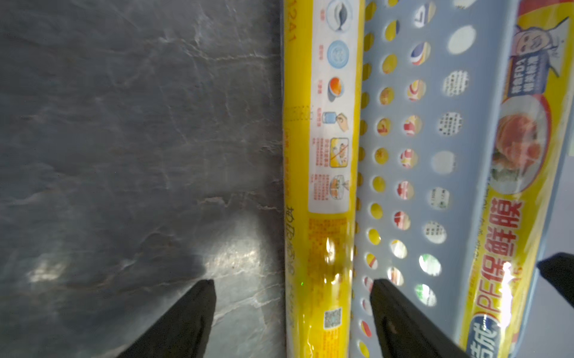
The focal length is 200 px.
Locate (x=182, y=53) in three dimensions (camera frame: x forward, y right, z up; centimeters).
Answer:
(8.7, -4.6, 5.0)

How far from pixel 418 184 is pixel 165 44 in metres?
0.124

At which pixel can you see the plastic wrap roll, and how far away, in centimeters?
(320,216), 9.5 centimeters

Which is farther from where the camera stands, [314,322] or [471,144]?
[314,322]

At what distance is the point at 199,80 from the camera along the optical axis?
0.300ft

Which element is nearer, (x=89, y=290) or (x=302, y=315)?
(x=89, y=290)

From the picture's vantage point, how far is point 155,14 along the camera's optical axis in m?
0.080

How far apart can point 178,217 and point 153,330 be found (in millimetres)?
42

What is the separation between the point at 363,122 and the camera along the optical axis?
0.119m

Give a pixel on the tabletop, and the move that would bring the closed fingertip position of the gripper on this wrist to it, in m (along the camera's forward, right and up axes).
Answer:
(124, 154), offset (-0.014, -0.067, 0.059)

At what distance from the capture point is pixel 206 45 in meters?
0.091

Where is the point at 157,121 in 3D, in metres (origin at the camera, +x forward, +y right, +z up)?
(0.085, -0.056, 0.022)

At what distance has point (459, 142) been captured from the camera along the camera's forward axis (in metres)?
0.078

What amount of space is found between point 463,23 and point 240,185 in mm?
114

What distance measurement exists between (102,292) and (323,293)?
0.322 ft

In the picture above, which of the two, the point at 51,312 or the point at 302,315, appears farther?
the point at 302,315

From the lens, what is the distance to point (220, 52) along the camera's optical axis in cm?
9.4

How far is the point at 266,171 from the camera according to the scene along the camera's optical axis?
0.117 metres

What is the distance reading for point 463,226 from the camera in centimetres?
7.8

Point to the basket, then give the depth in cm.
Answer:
(427, 142), 8.8 cm
